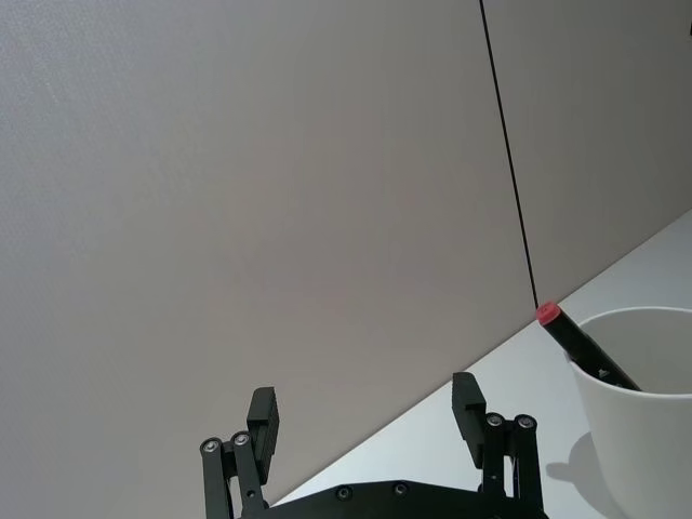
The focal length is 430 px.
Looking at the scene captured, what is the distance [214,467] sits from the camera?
14.7 cm

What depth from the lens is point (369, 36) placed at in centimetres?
35.1

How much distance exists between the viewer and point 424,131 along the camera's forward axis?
1.277 feet

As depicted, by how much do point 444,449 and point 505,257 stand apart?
8.25 inches

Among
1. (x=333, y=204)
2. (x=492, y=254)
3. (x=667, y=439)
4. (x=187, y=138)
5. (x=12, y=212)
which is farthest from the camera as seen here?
(x=492, y=254)

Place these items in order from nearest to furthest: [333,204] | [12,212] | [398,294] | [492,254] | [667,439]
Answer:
[667,439]
[12,212]
[333,204]
[398,294]
[492,254]

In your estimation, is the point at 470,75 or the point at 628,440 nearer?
the point at 628,440

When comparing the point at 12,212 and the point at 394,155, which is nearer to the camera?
the point at 12,212

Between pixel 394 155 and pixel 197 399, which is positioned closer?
pixel 197 399

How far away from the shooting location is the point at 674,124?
0.59m

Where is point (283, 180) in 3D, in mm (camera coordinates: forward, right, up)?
(330, -50, 56)

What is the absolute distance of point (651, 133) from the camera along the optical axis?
569 millimetres

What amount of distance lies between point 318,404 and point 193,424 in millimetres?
105

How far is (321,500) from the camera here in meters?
0.12

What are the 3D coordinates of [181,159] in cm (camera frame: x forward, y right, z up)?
(29.3, -11.5, 6.4)

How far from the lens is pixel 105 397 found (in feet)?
0.94

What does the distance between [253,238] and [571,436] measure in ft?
0.99

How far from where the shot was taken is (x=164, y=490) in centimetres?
31.4

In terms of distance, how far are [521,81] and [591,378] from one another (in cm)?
32.8

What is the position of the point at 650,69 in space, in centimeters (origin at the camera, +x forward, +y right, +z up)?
(54.8, 39.2, 23.8)

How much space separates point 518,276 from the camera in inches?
18.82

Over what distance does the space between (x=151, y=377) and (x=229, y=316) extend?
0.223ft

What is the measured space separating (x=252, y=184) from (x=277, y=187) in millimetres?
20
